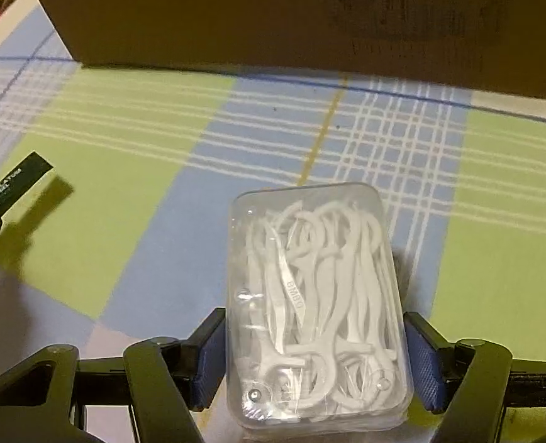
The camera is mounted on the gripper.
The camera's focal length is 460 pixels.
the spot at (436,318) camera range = 19 cm
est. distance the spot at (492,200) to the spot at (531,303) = 6 cm
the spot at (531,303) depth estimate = 18 cm
